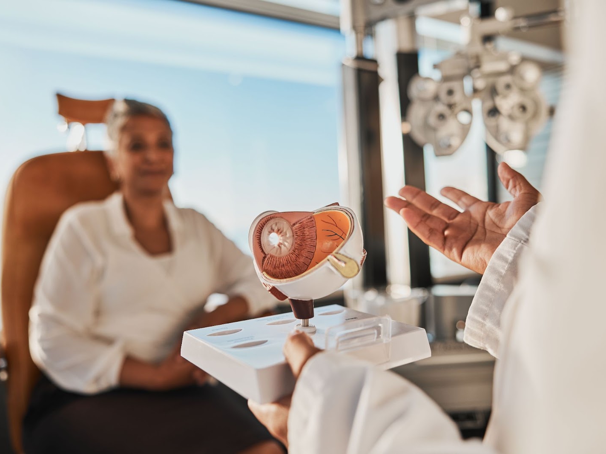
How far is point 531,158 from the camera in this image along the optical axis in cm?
204

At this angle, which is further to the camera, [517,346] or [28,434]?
[28,434]

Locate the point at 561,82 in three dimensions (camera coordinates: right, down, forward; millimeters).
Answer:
(1094, -612, 2057)

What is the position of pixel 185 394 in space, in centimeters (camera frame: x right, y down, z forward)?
(-23, 33, 95)

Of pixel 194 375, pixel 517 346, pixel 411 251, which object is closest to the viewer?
pixel 517 346

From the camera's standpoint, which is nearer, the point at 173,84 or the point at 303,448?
the point at 303,448

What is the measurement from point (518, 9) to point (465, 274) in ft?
3.76

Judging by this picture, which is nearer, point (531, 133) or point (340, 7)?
point (531, 133)

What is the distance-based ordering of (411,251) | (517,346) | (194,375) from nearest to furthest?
(517,346)
(194,375)
(411,251)

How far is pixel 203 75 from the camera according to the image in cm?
154

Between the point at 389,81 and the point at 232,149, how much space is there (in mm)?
535

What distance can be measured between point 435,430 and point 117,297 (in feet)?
2.64

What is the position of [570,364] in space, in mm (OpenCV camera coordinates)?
(140, 72, 254)

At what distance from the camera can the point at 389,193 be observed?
4.55 ft

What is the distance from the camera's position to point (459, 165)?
6.33ft

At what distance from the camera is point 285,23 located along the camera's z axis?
1747 mm

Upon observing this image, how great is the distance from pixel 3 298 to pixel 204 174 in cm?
65

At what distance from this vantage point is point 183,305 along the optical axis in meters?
1.00

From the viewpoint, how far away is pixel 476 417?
128 centimetres

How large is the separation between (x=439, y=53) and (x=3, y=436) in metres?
1.86

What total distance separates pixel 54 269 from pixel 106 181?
0.28 m

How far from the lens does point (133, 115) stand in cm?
103

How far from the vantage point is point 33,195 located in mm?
1095
